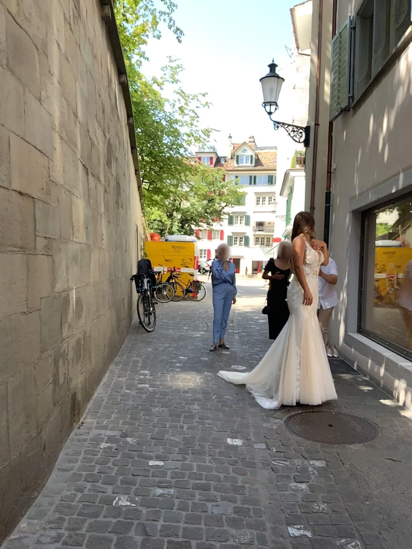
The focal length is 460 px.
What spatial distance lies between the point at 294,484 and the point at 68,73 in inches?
125

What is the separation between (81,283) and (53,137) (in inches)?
50.3

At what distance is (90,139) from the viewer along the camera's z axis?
427 cm

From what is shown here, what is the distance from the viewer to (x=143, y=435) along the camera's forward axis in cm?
330

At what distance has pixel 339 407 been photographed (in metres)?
4.12

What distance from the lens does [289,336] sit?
4402 millimetres

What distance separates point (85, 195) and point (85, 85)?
3.29 feet

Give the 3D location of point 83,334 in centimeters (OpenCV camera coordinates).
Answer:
(-102, 51, 381)

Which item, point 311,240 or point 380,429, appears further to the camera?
point 311,240

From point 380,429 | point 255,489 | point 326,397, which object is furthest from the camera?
point 326,397

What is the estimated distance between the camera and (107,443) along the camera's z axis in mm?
3105

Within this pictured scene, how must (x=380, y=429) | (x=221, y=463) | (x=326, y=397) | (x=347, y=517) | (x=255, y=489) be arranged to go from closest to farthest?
(x=347, y=517) < (x=255, y=489) < (x=221, y=463) < (x=380, y=429) < (x=326, y=397)

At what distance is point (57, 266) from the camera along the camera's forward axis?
2971 millimetres

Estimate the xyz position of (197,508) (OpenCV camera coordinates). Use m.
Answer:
(-0.05, 1.23, 2.42)

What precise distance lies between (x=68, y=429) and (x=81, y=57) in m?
3.02

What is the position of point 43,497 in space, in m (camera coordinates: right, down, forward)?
(-0.86, 1.18, 2.42)

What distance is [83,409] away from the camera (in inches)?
144

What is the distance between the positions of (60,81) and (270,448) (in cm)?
289

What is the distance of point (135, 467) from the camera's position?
110 inches

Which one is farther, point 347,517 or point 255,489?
point 255,489

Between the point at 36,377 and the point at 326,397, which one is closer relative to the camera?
the point at 36,377

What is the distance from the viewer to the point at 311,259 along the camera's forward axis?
418 centimetres

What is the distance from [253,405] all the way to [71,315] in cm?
186
